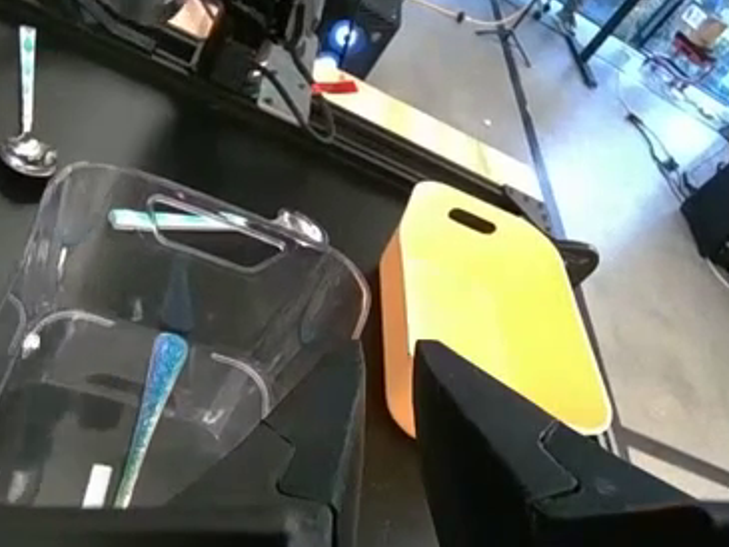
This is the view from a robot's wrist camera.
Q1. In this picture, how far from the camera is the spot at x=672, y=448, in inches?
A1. 83.1 in

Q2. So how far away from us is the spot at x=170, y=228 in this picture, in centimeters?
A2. 34.3 cm

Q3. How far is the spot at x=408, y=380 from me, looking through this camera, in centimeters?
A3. 42.6 cm

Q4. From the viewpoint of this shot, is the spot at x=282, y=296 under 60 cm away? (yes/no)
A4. yes

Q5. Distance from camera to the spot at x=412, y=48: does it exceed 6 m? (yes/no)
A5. no

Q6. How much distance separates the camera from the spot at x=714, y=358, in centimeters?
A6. 267.8 cm

